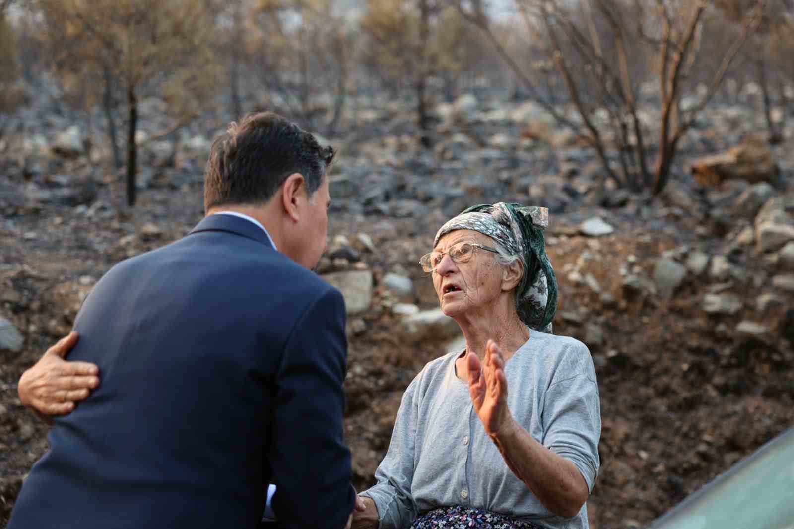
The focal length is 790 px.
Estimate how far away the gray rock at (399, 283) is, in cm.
567.6
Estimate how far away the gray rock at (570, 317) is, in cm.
564.1
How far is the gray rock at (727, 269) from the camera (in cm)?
621.1
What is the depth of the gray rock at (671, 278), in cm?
610.2
